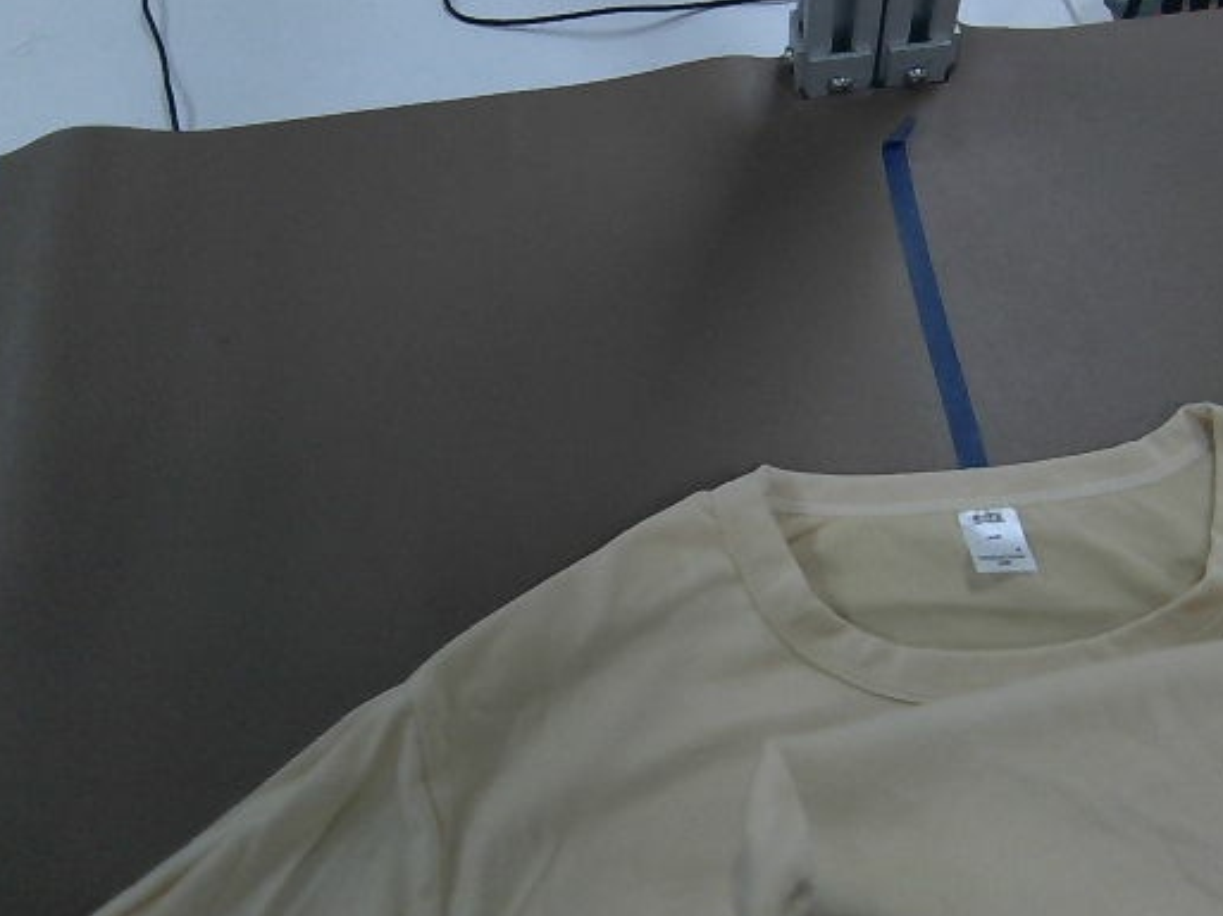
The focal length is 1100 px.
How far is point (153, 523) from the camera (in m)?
0.401
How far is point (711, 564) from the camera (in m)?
0.375
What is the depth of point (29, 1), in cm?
71.4
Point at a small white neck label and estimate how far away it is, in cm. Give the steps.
Position in the image: (990, 530)
Edge pixels: (984, 509), (1008, 571)
Span in the image = sqrt((1008 - 984)^2 + (571 - 509)^2) = 66 px
Physical span: about 2.3 cm
Distance from the camera = focal length * physical span / span in the image = 1100 * 2.3 / 66 = 38.3 cm
